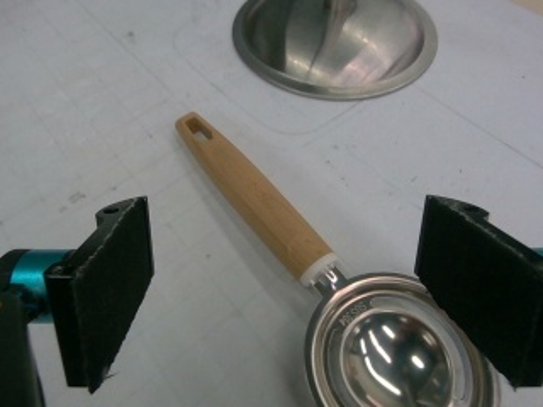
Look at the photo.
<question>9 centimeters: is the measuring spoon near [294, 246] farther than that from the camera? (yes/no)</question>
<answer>yes</answer>
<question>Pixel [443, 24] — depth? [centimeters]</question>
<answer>roughly 28.2 centimeters</answer>
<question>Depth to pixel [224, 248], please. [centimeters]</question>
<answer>roughly 18.4 centimeters</answer>
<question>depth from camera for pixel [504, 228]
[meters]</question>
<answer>roughly 0.195 meters</answer>
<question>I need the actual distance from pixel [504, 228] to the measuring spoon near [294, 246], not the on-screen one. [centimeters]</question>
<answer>roughly 11.2 centimeters</answer>
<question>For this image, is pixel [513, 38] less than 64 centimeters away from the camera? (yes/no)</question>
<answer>yes</answer>
